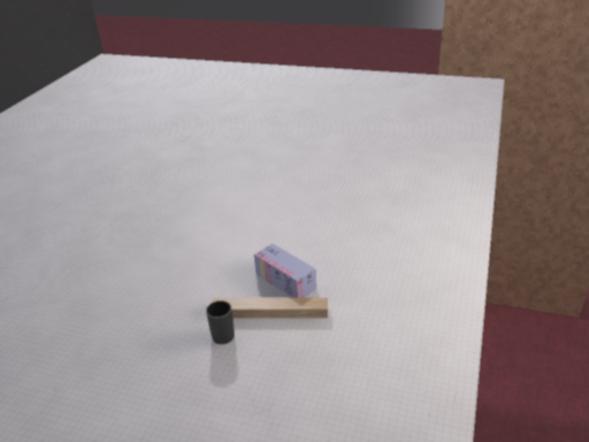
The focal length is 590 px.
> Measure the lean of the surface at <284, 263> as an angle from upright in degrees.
90
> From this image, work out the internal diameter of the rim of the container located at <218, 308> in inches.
1.2
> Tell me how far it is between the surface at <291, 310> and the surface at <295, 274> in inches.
2.0
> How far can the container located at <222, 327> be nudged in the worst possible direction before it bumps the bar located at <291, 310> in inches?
0.7
